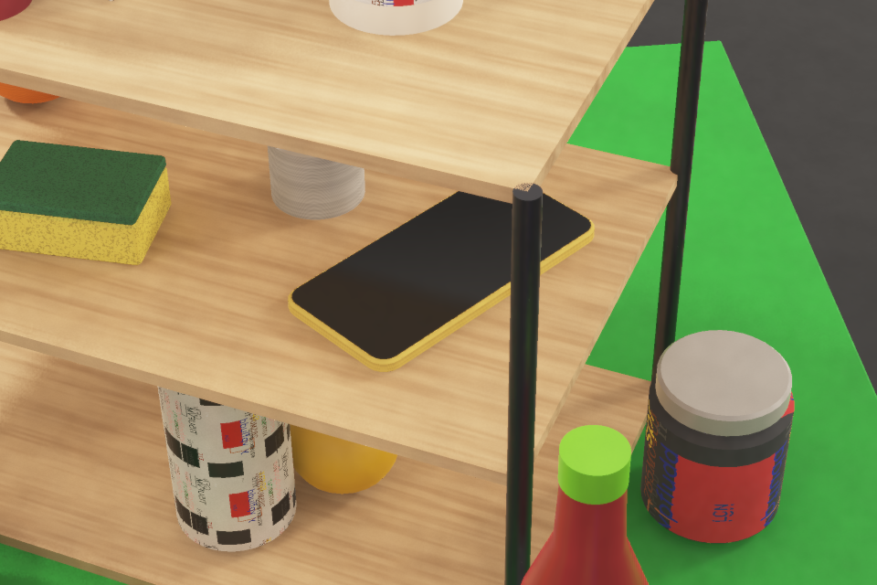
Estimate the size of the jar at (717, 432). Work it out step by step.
Real size ≈ 11.8 cm
Endpoints: (708, 542), (727, 330)
Size in pixels = √((727 − 708)² + (542 − 330)²) = 213 px
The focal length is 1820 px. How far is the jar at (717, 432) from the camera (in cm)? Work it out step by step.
Distance from the camera = focal length × real size / size in pixels = 1820 × 11.8 / 213 = 100.8 cm
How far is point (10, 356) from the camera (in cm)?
114.0
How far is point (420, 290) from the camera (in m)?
0.919
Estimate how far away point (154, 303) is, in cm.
92.6
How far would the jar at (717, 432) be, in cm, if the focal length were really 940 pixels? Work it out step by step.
Distance from the camera = focal length × real size / size in pixels = 940 × 11.8 / 213 = 52.1 cm
